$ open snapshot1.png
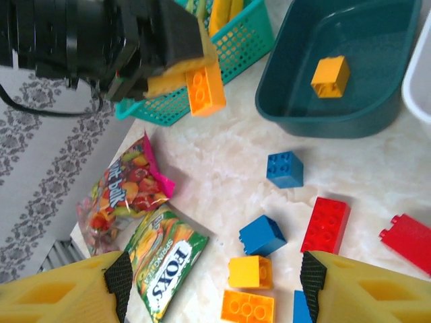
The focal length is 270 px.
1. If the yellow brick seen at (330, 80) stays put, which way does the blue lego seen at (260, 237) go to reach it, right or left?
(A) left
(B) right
(B)
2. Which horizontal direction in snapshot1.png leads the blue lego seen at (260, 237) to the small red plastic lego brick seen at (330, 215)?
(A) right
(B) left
(A)
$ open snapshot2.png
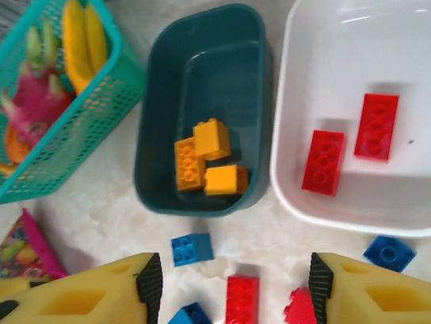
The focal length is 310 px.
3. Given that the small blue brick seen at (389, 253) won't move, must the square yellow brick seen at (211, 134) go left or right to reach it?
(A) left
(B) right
(B)
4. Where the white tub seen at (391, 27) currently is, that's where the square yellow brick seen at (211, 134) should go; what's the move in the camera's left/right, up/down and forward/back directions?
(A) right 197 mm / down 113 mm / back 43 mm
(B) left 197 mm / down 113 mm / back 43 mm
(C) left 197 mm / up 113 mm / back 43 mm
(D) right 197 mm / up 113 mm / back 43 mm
(D)
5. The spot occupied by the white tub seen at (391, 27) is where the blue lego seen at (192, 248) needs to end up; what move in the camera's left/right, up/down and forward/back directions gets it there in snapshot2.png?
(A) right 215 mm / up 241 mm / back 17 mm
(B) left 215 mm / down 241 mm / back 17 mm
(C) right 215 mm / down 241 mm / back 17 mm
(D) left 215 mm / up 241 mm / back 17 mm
(A)
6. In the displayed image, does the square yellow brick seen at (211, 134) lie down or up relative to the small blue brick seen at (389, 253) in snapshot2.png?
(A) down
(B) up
(B)
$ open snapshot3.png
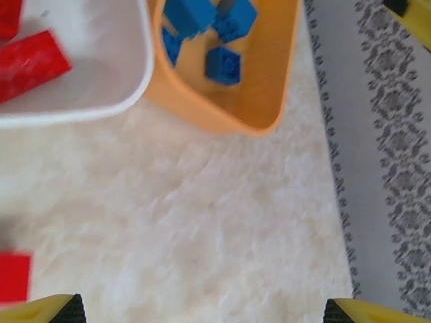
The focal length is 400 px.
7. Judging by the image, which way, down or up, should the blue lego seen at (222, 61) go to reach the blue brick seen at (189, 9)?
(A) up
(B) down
(A)
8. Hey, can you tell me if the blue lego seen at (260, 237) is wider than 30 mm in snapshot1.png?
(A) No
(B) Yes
(B)
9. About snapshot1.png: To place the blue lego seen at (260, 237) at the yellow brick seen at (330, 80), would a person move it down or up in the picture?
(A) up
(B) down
(A)
